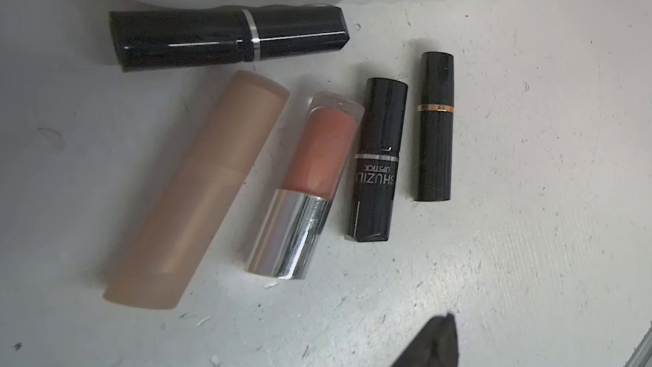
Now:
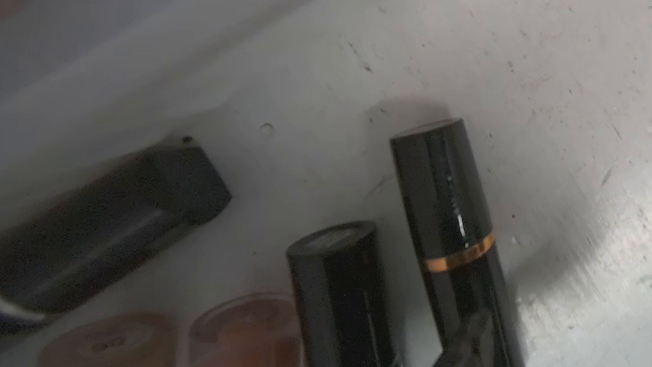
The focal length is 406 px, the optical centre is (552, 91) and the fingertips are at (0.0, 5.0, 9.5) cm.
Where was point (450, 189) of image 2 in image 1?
[446, 79]
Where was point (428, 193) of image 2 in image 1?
[438, 76]
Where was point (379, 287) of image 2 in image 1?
[402, 109]
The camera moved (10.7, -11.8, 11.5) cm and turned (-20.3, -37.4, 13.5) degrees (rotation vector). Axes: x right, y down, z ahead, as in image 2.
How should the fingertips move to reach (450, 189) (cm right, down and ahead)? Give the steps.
Match in image 1: (446, 79)
Lens distortion: small
Corrected for the turn = (446, 79) rotated by (20.3, 37.4, -13.5) degrees = (705, -87)
Parallax in y = -87 − 189 = -276 px
Pixels from centre = -87 − 91 = -178 px
Depth = (focal length × move down − pixels from centre × move ahead) ÷ parallax = (406 × (-11.8) − (-178) × 11.5) ÷ (-276) = (-4790.8 − (-2047)) ÷ (-276) = -2743.8 ÷ (-276) = 9.9 cm
Right of the camera = (x − centre x) × depth ÷ focal length = (450 − 552) × 9.9 ÷ 406 = -2.5 cm
Down from the camera = (y − centre y) × depth ÷ focal length = (189 − 91) × 9.9 ÷ 406 = 2.4 cm
From the fingertips = (right, down, depth) − fingertips = (-2.5, 2.4, 9.9) − (0.0, 5.0, 9.5) = (-2.5, -2.6, 0.4) cm
Between the fingers? no
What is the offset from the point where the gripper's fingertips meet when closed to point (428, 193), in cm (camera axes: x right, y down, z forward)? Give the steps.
Match in image 1: (438, 76)
Lens distortion: small
Corrected for the turn = (438, 76) rotated by (20.3, 37.4, -13.5) degrees = (696, -87)
Parallax in y = -87 − 193 = -280 px
Pixels from centre = -87 − 91 = -178 px
Depth = (focal length × move down − pixels from centre × move ahead) ÷ parallax = (406 × (-11.8) − (-178) × 11.5) ÷ (-280) = (-4790.8 − (-2047)) ÷ (-280) = -2743.8 ÷ (-280) = 9.8 cm
Right of the camera ≈ -3.0 cm
Down from the camera ≈ 2.3 cm
From the fingertips = (right, down, depth) − fingertips = (-3.0, 2.3, 9.8) − (0.0, 5.0, 9.5) = (-3.0, -2.7, 0.3) cm
Between the fingers? no
